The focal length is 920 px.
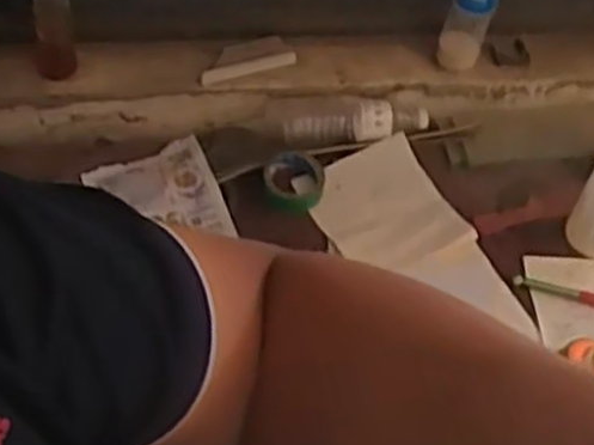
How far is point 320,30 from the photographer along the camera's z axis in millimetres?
1474

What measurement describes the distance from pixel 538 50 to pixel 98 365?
4.396ft

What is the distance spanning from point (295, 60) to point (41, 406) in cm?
118.5

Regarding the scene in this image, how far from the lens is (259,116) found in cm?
140.7

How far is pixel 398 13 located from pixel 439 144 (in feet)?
0.711

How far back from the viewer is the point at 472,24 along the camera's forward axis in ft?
4.733

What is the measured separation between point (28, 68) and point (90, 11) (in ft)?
0.469

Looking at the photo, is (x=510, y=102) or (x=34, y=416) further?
(x=510, y=102)

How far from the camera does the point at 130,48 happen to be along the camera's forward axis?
1.387 meters

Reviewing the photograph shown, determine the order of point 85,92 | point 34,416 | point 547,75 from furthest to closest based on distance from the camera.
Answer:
point 547,75 → point 85,92 → point 34,416

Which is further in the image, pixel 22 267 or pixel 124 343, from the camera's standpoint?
pixel 124 343

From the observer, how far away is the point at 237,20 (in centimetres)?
146.3

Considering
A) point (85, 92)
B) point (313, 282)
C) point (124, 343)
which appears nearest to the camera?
point (124, 343)

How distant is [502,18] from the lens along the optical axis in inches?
60.03

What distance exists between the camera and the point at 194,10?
1.429 m

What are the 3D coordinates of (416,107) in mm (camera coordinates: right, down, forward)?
(183, -177, 1428)

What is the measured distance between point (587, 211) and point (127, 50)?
0.700 m

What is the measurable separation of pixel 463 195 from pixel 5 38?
2.348ft

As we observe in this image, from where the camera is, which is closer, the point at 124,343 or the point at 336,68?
the point at 124,343

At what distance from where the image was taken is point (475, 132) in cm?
143.1

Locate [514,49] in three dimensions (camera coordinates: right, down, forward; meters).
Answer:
(0.354, -0.282, 1.530)

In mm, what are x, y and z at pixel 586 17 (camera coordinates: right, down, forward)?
(460, -327, 1503)

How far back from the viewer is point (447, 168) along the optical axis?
1403 mm
